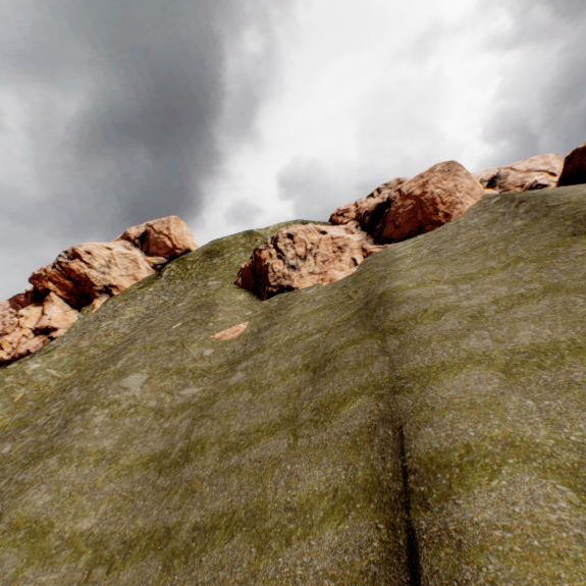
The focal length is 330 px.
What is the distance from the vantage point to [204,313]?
28.8 m

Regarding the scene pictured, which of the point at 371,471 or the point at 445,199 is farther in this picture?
the point at 445,199

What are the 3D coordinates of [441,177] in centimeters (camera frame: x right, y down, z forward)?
(1177, -904, 2578)

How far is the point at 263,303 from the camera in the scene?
28.5 m

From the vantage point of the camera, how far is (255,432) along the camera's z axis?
11.2 m

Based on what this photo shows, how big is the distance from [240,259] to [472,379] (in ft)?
135

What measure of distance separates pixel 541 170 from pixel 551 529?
60718 mm

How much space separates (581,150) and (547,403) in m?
24.8

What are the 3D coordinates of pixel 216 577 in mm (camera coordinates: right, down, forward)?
(-1628, 6089, 6795)

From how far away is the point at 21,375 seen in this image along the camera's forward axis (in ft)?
92.0

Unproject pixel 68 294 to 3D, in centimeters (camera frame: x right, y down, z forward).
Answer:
(-3558, 28, 5291)

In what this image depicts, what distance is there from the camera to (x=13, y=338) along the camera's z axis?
47.2 meters

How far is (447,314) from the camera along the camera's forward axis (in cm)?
1126

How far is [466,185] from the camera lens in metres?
25.3

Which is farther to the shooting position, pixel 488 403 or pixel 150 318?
pixel 150 318

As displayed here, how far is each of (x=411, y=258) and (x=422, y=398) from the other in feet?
43.2

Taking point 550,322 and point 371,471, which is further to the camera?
point 550,322

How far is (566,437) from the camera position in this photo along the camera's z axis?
551cm

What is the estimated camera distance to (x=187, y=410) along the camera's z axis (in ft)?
52.3

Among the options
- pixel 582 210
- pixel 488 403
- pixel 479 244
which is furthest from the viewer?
pixel 479 244

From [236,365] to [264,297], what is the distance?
40.1 feet

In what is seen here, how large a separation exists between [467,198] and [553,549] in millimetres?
25194

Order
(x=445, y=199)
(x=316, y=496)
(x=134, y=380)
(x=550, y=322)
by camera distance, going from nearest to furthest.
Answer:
(x=316, y=496), (x=550, y=322), (x=134, y=380), (x=445, y=199)
